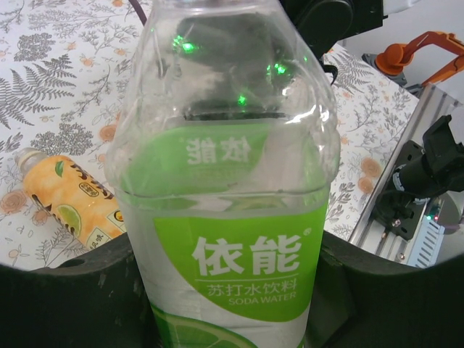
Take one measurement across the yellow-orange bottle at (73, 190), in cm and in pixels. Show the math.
Real size ≈ 5.7 cm
Opposite edges: (52, 214), (88, 173)
Apparent size = √((88 - 52)² + (214 - 173)²) = 55 px
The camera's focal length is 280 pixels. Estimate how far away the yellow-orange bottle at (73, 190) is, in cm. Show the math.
Distance from the camera = focal length × real size / apparent size = 280 × 5.7 / 55 = 29.0 cm
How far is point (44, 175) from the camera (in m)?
0.31
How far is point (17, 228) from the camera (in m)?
0.33
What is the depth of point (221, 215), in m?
0.07
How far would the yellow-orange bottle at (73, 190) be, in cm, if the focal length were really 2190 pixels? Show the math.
Distance from the camera = focal length × real size / apparent size = 2190 × 5.7 / 55 = 227.0 cm
